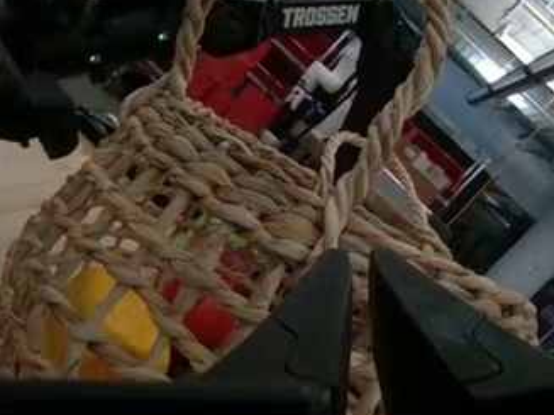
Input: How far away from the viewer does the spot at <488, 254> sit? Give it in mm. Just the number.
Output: 4071
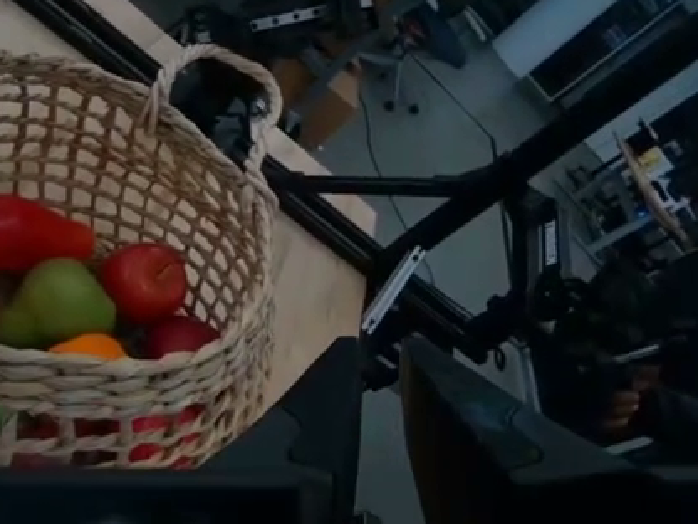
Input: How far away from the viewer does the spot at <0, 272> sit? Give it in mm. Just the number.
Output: 437
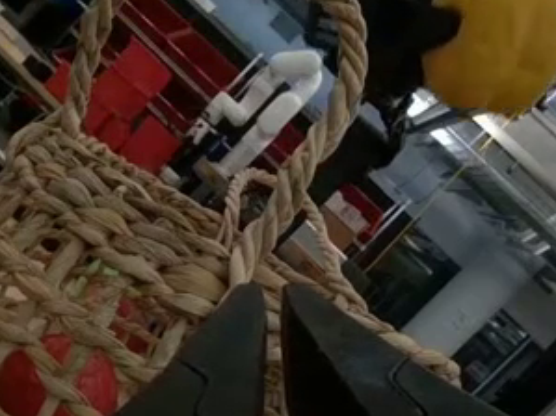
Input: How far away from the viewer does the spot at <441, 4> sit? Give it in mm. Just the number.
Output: 366
